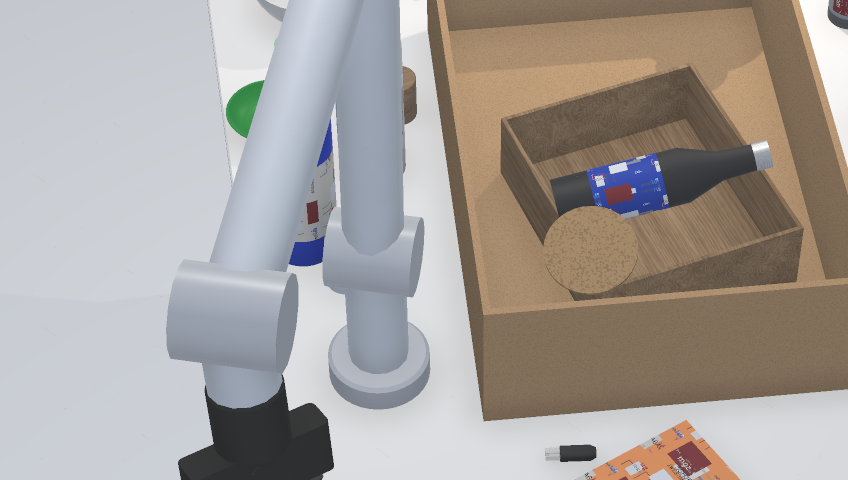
What is the distance between the camera and the bottle at (657, 179) (m)?
2.64

Please tell me the depth of the coaster at (590, 250) as seen from the camera. [m]
2.63

Does the plug at (571, 453) fall at a range of less than 1 meter from the camera? (Y/N)
N

Give me the direct distance from the plug at (571, 453) to the bottle at (657, 179). [m]
0.30

As seen in the photo, which lies farther from the camera: pixel (522, 290) or pixel (85, 276)?
pixel (85, 276)

Pixel (757, 452) is how far from the camera (m)?
2.60

I need to know: is pixel (83, 62) nearer the camera than pixel (771, 377) is? (Y/N)
N

